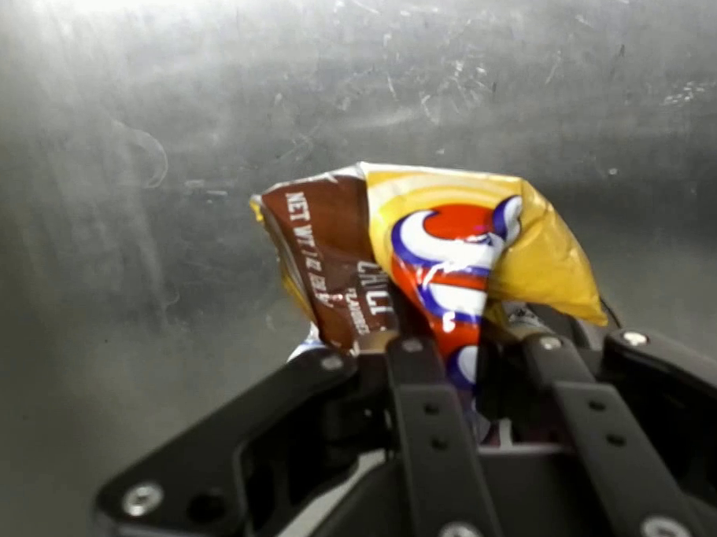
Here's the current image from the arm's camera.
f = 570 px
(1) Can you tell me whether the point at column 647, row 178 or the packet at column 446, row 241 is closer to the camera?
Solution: the packet at column 446, row 241
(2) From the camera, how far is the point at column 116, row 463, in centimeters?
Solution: Maybe 27.6 centimeters.
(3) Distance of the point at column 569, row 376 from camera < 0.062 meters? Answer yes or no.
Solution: No
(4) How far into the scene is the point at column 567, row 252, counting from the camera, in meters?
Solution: Its depth is about 0.150 meters.
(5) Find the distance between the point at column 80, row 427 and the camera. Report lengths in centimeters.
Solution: Around 25.5 centimeters.
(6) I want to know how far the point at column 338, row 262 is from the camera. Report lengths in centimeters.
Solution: That's 15.0 centimeters.
